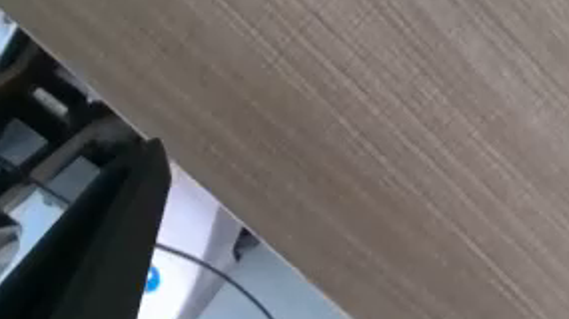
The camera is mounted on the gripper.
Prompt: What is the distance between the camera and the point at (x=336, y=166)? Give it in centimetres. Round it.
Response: Somewhere near 27 centimetres.

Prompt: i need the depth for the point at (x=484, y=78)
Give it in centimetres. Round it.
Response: It's about 25 centimetres away.

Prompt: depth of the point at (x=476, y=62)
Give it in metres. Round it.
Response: I'd say 0.25 metres.

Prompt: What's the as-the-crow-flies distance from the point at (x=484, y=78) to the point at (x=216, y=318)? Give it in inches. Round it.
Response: About 42 inches.

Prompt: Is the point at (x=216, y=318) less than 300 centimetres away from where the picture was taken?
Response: yes

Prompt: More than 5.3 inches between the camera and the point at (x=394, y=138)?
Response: yes

